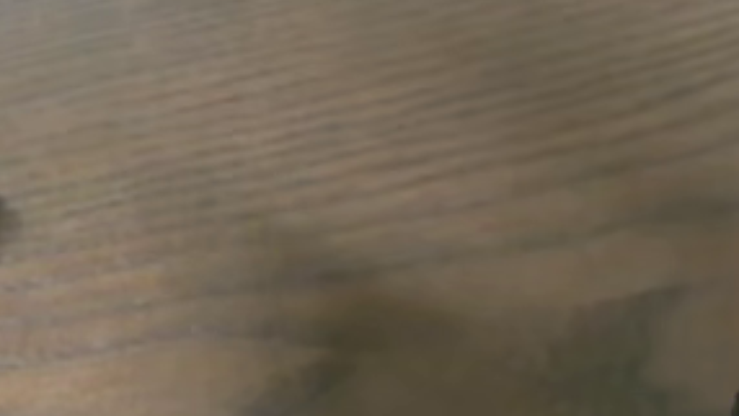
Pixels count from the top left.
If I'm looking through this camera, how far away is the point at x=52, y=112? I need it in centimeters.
22.9
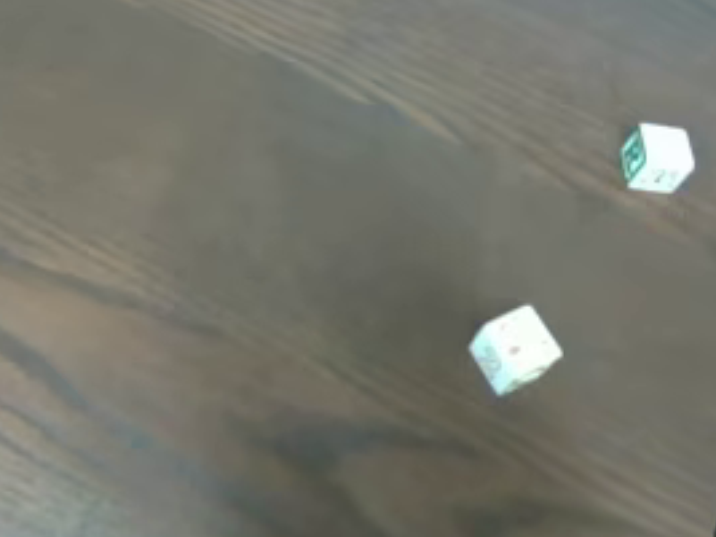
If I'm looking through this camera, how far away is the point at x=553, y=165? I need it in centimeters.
54.7
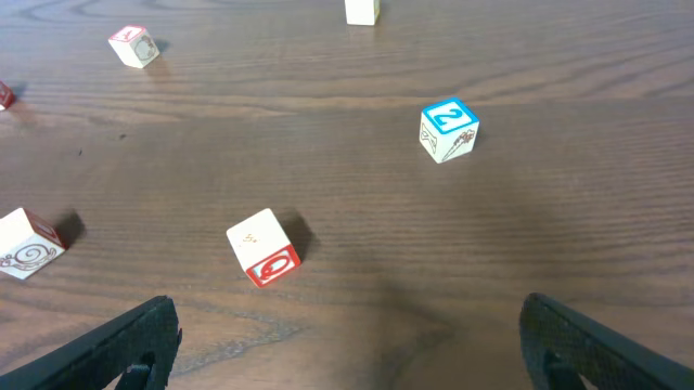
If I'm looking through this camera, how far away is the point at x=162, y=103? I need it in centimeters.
33.9
